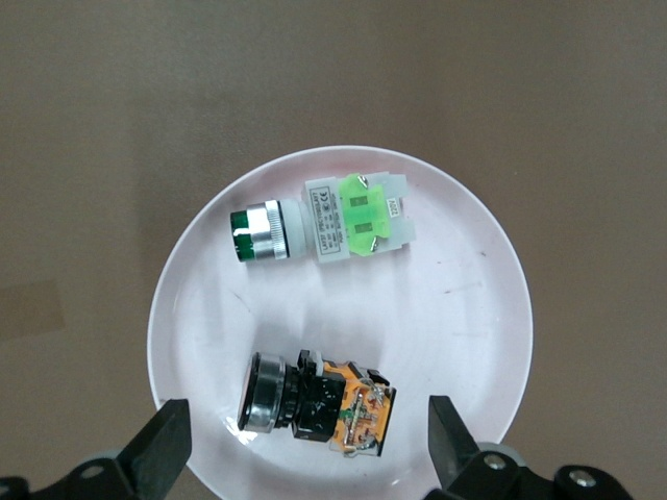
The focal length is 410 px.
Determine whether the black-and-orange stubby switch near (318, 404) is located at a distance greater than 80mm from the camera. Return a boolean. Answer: True
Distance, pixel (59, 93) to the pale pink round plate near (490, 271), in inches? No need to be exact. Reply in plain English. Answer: Pixel (59, 93) and the pale pink round plate near (490, 271) are 9in apart.
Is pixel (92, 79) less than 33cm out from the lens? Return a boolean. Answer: True
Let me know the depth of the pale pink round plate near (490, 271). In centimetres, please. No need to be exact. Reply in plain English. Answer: In camera coordinates, the pale pink round plate near (490, 271) has a depth of 21cm.
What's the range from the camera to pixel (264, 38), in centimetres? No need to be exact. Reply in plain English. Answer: Pixel (264, 38) sits 20cm from the camera.
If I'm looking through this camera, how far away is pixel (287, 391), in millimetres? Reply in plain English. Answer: From the viewpoint of this photo, pixel (287, 391) is 177mm away.
